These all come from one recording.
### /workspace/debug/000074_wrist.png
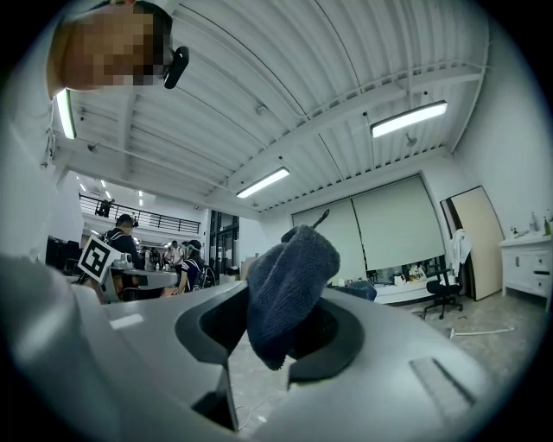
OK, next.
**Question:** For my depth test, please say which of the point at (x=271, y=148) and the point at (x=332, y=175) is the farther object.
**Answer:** the point at (x=332, y=175)

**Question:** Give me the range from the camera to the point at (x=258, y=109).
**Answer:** about 1.3 meters

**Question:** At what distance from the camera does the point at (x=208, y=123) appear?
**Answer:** about 1.4 meters

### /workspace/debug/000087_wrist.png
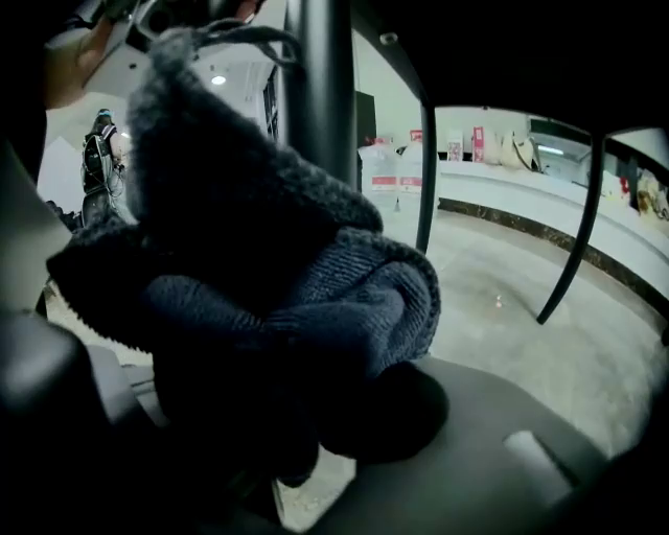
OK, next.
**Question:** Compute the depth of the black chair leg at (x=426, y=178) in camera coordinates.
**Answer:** about 0.3 meters

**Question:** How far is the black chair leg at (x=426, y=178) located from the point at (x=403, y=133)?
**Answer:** about 1.7 meters

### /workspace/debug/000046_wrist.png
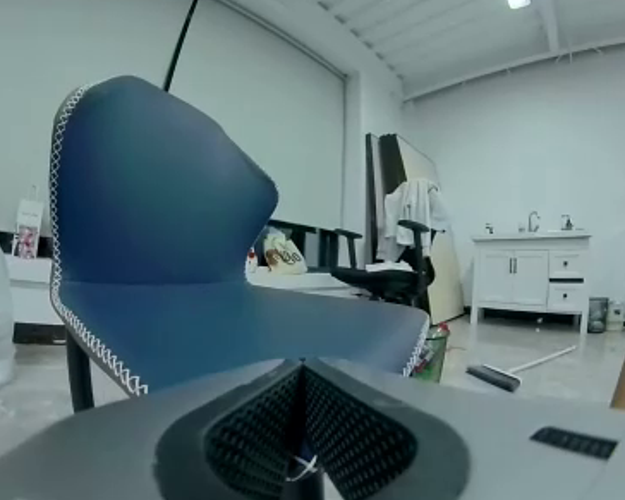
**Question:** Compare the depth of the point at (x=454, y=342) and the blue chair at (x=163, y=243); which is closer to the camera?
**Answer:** the blue chair at (x=163, y=243)

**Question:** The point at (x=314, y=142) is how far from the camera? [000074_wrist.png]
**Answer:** about 1.8 meters

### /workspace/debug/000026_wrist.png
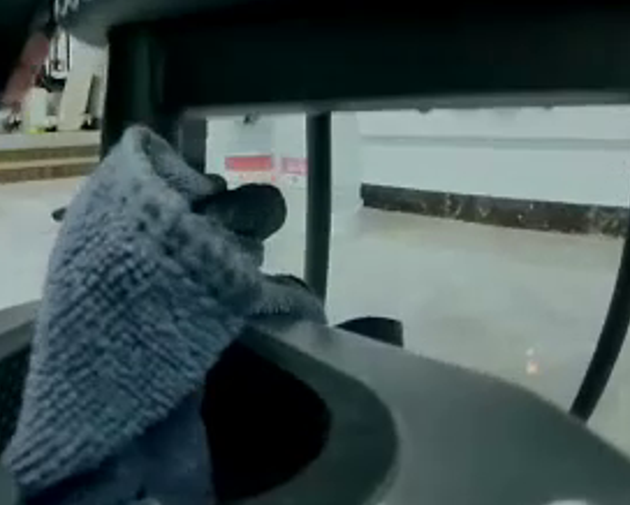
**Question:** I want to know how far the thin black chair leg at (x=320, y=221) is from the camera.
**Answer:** about 0.4 meters

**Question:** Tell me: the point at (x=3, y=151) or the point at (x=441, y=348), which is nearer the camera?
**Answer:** the point at (x=441, y=348)

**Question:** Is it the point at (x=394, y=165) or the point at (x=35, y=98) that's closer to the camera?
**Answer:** the point at (x=394, y=165)

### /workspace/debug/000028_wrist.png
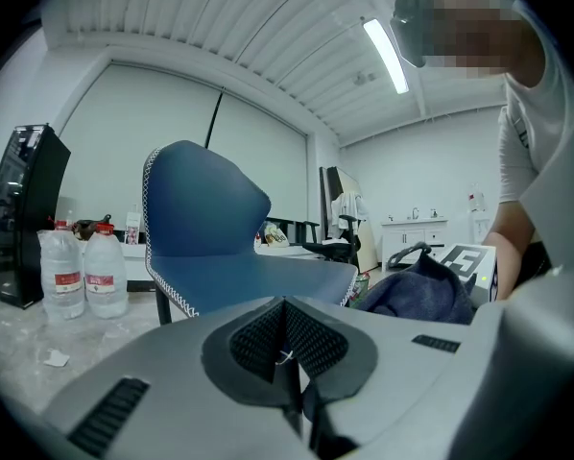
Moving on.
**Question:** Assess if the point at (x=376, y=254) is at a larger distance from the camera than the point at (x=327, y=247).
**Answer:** yes

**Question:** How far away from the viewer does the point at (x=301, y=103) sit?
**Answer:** about 2.2 meters

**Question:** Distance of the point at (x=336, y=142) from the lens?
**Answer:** about 3.1 meters

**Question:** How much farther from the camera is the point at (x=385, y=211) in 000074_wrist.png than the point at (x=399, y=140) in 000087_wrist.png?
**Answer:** 1.0 meters

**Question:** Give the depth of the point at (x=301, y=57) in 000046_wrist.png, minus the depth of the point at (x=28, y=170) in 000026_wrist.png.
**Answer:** 0.5 meters

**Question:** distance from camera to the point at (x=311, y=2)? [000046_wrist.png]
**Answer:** about 1.9 meters

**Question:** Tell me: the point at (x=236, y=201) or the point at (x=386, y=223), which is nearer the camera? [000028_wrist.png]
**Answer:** the point at (x=236, y=201)

